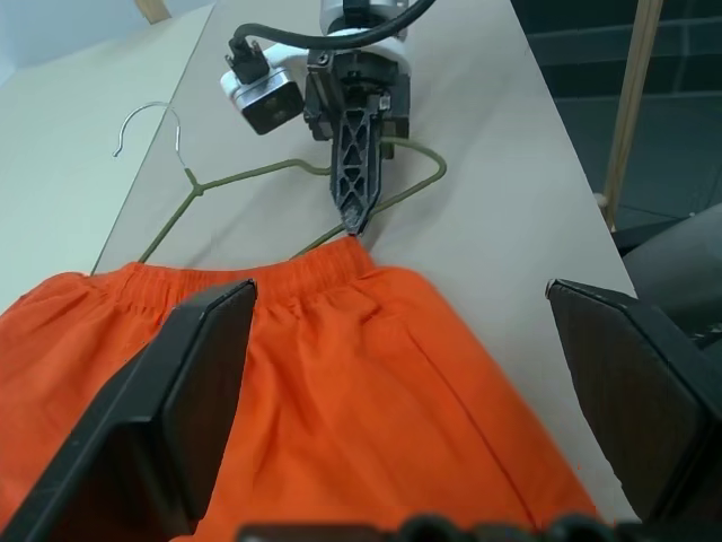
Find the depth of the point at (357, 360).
0.228 m
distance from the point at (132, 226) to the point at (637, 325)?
0.399 m
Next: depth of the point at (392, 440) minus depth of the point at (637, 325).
0.130 m
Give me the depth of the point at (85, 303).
0.289 m
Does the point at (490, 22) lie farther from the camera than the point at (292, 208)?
yes
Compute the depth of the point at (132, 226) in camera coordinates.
0.384 m
